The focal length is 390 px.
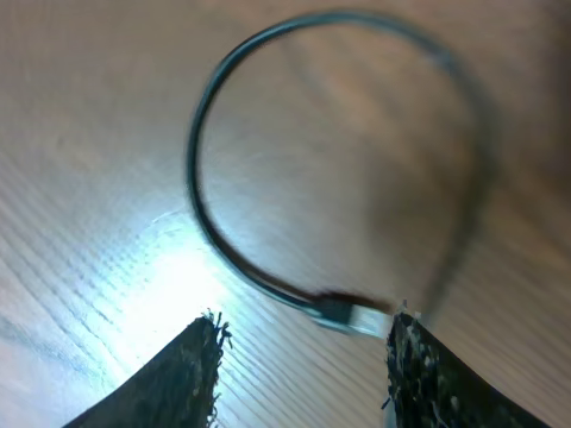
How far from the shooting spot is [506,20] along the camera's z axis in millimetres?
163

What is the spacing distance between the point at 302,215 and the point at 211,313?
0.066 metres

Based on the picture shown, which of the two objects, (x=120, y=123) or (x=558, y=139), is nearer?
(x=558, y=139)

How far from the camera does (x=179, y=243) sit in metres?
0.191

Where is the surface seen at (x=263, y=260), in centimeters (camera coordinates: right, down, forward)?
(-1.0, 2.2, 18.5)

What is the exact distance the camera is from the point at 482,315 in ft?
0.568

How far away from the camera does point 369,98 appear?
174 mm

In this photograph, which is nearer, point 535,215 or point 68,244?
point 535,215

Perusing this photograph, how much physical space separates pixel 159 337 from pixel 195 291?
3.1 cm

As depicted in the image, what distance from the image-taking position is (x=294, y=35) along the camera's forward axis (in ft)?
0.578

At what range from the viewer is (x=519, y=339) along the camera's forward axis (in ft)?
0.562

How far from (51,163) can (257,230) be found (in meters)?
0.111

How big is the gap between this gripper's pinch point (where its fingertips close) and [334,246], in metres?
0.090

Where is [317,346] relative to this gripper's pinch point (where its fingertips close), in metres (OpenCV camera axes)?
(0.013, 0.029, 0.090)

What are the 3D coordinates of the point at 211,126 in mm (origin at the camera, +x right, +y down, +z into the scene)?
(-35, -42, 184)

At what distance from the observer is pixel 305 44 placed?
17.6 centimetres

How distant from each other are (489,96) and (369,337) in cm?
12.1

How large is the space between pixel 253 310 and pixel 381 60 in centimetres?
13.1

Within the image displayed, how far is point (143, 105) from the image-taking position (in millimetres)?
189

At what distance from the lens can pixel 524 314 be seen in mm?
170

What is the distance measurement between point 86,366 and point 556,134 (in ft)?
0.827

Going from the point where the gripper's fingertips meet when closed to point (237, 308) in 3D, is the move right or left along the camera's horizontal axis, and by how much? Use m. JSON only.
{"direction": "left", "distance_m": 0.025}

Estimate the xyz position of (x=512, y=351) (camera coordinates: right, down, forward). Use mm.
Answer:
(103, 62, 172)

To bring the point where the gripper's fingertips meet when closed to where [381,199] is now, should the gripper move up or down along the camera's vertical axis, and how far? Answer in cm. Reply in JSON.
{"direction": "up", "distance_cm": 4.1}
